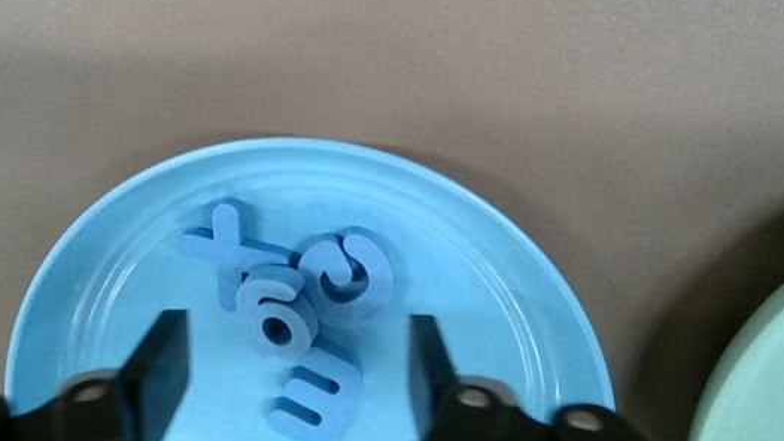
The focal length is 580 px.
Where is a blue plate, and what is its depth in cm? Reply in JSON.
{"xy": [513, 322], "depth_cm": 18.4}
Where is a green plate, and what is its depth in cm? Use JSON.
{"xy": [748, 437], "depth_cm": 18.3}
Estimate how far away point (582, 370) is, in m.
0.170
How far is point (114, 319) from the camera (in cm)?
20.0
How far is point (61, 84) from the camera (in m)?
0.199
